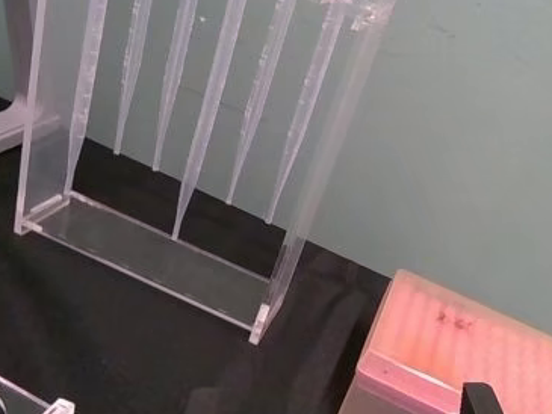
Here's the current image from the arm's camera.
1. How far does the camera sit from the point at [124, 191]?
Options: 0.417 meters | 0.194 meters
0.417 meters
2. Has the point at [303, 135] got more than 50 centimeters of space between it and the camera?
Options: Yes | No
No
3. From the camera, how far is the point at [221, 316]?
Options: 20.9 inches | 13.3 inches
13.3 inches
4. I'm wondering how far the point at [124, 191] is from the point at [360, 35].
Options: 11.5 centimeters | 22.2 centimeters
22.2 centimeters
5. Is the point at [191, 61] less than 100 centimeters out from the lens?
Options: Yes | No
Yes
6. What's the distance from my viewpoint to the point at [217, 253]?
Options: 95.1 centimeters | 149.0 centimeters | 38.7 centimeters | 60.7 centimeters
38.7 centimeters
